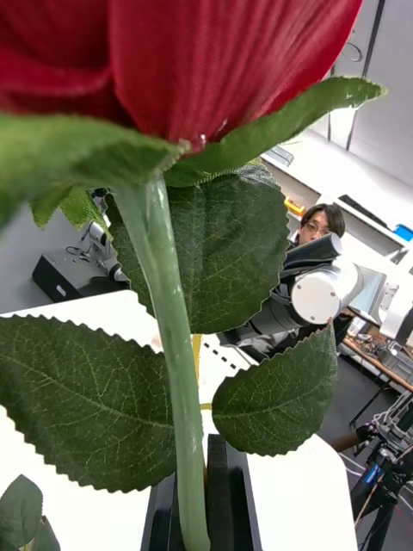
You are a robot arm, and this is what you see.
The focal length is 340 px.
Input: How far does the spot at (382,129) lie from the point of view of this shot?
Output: about 425.3cm
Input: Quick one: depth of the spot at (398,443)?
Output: about 100.1cm
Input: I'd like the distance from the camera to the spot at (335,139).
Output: about 539.3cm
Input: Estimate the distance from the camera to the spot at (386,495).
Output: about 91.3cm
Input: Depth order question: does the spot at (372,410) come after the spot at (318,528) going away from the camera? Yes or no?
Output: yes
